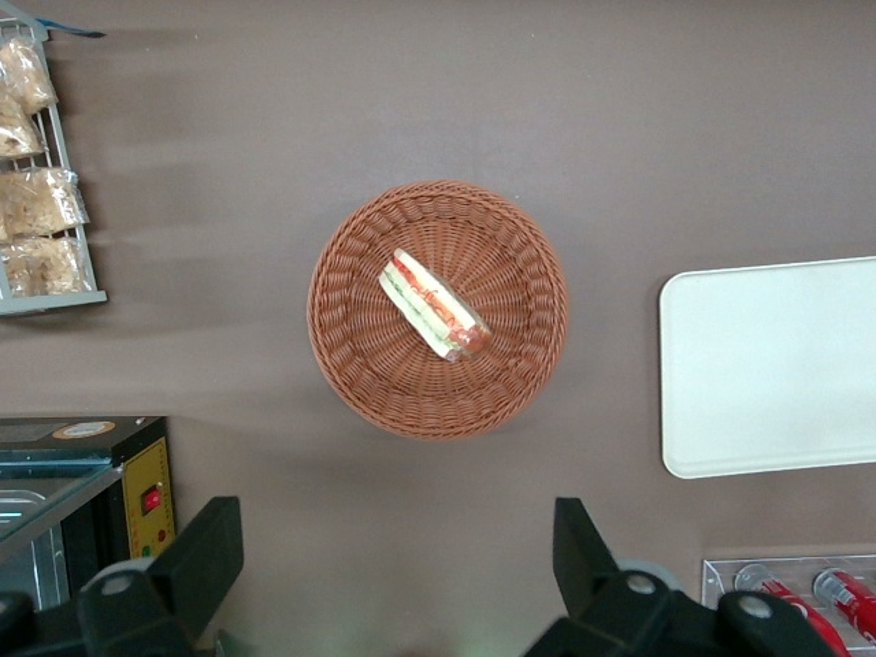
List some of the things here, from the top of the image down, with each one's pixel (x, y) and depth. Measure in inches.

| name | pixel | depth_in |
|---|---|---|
| packaged bread | [48, 200] | 21.6 |
| brown wicker basket | [494, 256] | 23.7 |
| packaged bread | [56, 266] | 22.1 |
| packaged bread | [17, 266] | 21.3 |
| packaged bread | [451, 327] | 21.4 |
| white tray | [769, 367] | 25.0 |
| black yellow toaster oven | [80, 497] | 19.2 |
| red soda can | [753, 576] | 27.0 |

